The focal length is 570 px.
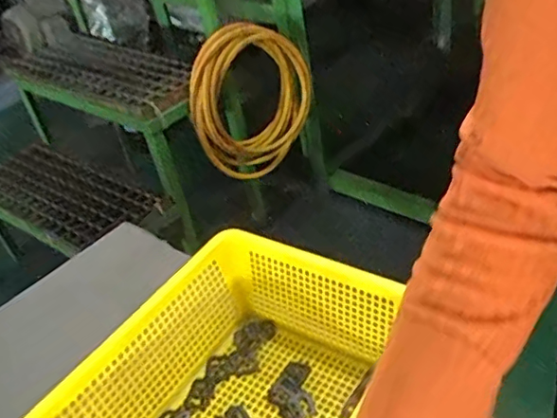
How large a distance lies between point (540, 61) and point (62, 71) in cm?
158.8

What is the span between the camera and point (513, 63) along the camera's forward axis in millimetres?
265

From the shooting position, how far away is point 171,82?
1433mm

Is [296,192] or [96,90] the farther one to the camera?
[296,192]

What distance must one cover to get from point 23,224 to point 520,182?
1374 millimetres

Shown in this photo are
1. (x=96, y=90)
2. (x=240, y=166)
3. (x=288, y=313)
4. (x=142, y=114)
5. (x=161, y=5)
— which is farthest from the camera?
(x=161, y=5)

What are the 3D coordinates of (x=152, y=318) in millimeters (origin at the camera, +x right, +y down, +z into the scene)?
(-116, 101, 533)

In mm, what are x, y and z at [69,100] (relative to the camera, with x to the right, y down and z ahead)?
(-516, -268, 1473)

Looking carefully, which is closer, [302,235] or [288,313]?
[288,313]

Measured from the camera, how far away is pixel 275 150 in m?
1.664

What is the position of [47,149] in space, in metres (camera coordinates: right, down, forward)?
(-0.686, -0.177, 1.775)

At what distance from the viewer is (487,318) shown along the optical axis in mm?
307

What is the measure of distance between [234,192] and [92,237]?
18.35 inches

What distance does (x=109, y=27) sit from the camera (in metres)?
2.348

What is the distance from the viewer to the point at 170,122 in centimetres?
146.1

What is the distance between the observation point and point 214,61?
55.99 inches

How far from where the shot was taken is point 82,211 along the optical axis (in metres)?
1.479

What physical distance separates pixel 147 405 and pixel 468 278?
14.22 inches

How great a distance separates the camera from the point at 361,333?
0.551 m

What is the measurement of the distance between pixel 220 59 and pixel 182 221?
45.4cm

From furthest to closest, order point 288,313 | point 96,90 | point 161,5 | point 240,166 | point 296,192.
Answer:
point 161,5 → point 296,192 → point 240,166 → point 96,90 → point 288,313

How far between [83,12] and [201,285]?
1.869 meters

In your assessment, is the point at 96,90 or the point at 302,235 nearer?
the point at 96,90
